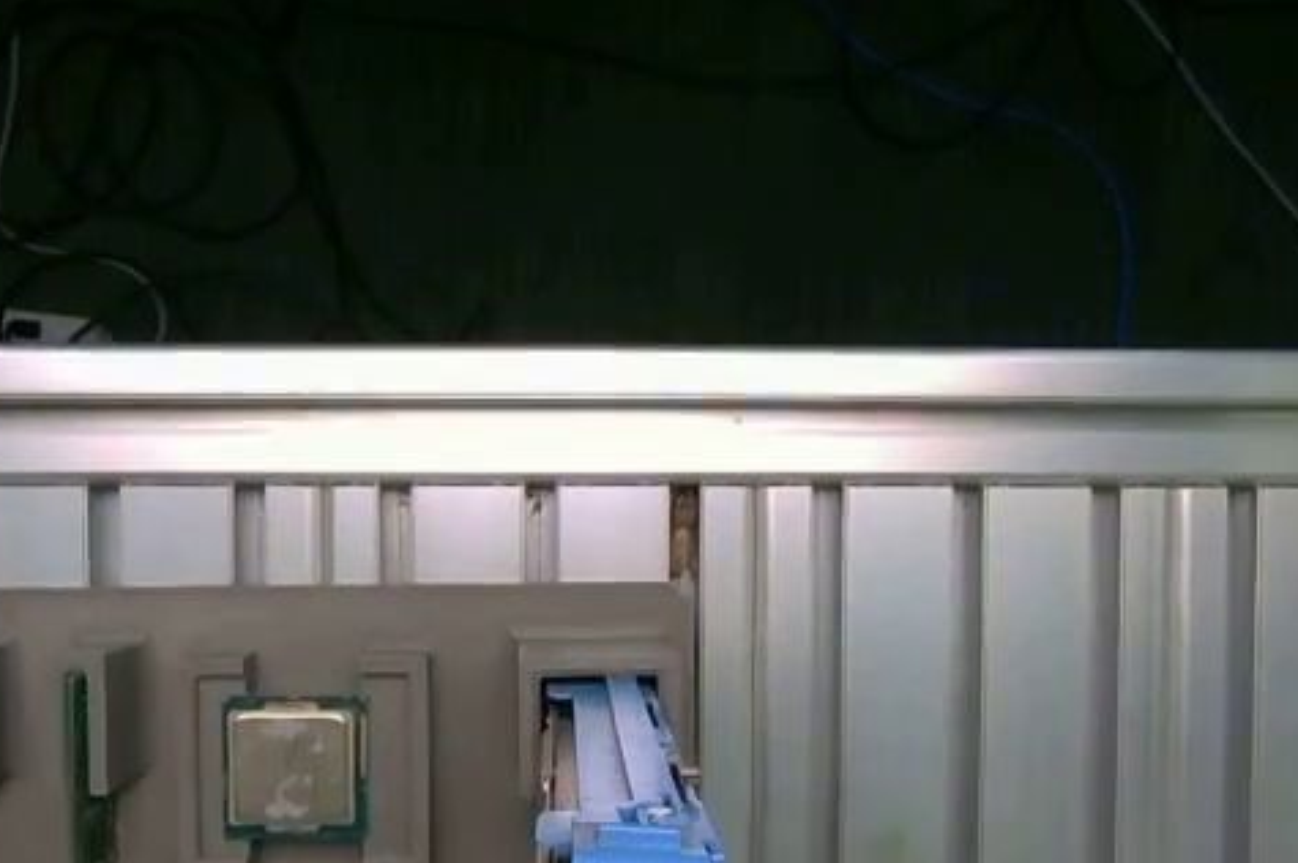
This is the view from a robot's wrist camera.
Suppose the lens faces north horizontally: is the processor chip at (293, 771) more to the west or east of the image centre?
west
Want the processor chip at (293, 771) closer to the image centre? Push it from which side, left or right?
left
